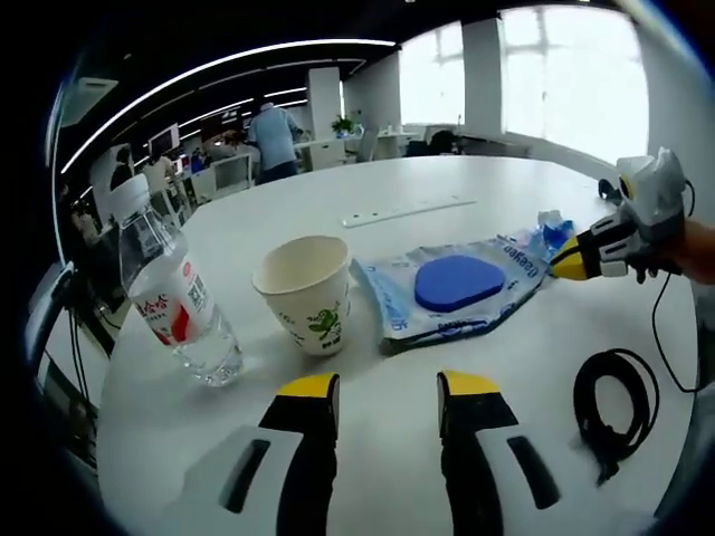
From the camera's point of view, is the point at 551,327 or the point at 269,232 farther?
the point at 269,232

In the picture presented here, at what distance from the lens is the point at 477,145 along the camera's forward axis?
224.7cm

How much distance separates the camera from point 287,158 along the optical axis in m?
2.119

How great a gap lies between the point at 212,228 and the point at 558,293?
0.685 meters

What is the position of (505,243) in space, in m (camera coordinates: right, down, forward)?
(0.167, -0.041, 0.282)

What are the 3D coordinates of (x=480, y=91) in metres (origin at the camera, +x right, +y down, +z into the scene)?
(1.260, -2.301, 2.086)

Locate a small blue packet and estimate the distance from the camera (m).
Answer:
(550, 232), 0.283 m

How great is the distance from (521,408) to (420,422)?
0.078 m

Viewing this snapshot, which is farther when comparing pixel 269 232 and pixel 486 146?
pixel 486 146

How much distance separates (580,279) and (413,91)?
446.1 centimetres

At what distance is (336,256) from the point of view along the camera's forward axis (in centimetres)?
18.2

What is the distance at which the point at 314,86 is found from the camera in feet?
13.184

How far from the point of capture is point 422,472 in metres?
0.108

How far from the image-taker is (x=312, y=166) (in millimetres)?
2739

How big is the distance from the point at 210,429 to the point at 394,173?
0.752 metres

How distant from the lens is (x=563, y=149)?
5.046 feet

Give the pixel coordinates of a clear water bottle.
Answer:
(173, 302)

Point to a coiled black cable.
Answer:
(611, 408)

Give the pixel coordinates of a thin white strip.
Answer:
(408, 209)

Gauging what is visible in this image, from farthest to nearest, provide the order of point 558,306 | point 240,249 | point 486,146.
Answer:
point 486,146 > point 240,249 > point 558,306

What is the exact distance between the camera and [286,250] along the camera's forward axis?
18.6 centimetres

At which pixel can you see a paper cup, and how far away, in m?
[303,293], 0.139 m

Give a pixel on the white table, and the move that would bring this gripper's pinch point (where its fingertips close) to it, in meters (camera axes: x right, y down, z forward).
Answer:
(380,359), offset (0.003, 0.018, 0.061)
